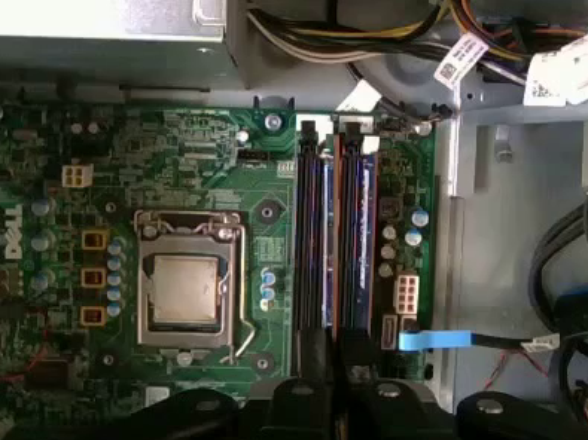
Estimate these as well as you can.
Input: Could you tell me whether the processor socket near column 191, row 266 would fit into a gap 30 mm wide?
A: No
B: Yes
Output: A
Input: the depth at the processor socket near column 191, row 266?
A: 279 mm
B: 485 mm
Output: A
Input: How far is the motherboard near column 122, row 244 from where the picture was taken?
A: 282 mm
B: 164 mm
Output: A
